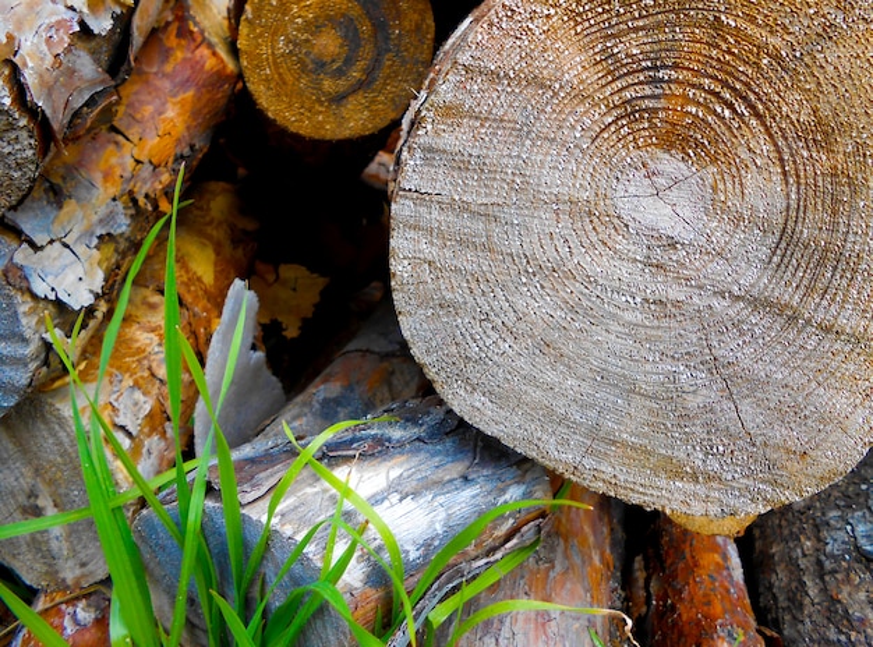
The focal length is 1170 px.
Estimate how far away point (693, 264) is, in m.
0.52
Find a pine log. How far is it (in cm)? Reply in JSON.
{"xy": [353, 382], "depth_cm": 66.2}
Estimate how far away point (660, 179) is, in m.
0.52
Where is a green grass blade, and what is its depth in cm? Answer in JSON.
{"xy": [286, 487], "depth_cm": 51.5}
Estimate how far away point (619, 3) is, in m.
0.50
